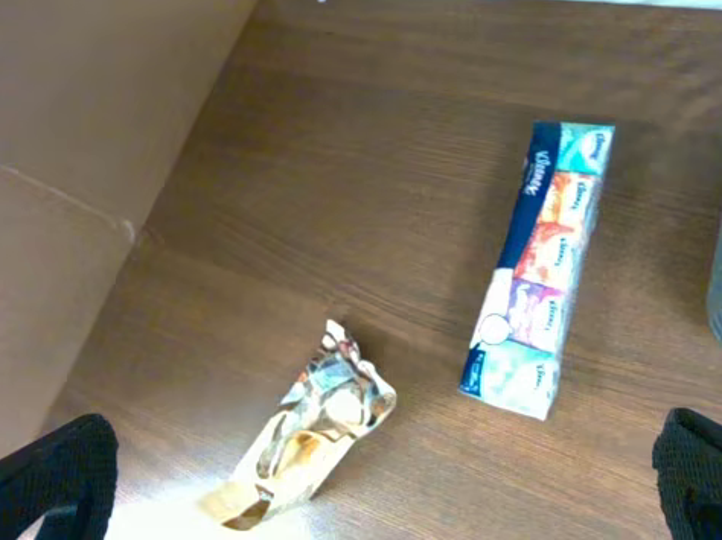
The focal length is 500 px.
How far into the scene is the foil snack packet at x=338, y=402, counting from the camera, in centimetres? Number only. Answer: 45
Looking at this picture, how long is the long colourful tissue pack at x=511, y=373, in centimetres? Number only. Answer: 27
What's the distance to the long colourful tissue pack at x=511, y=373 from the camera position, in centimetres? Number only. Answer: 40
Does the long colourful tissue pack at x=511, y=373 stretch wider than 3.3 centimetres? True or false? Answer: true
